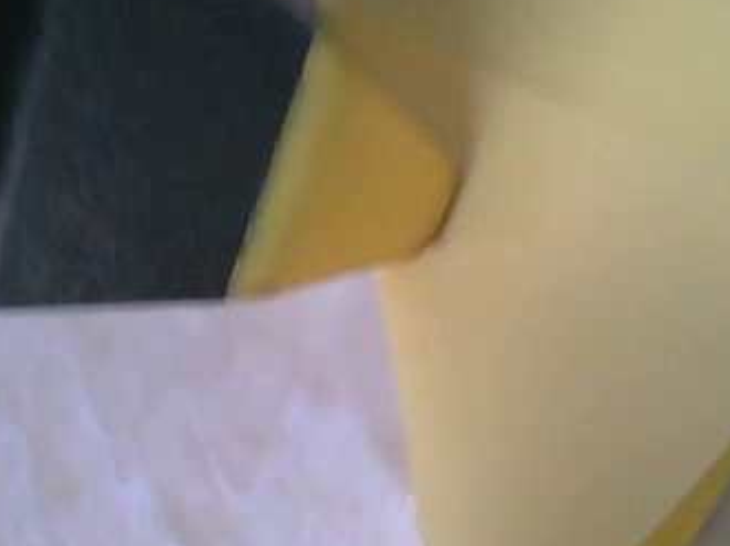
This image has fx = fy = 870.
Prompt: what is distance of the point at column 574, row 297 to the camera
Response: ~12.5 cm

Prompt: Less than 7 cm between the lens and the point at column 25, row 3?
Response: No

Prompt: How far away from the viewer does the point at column 301, row 529 sit?
Response: ~15.3 cm

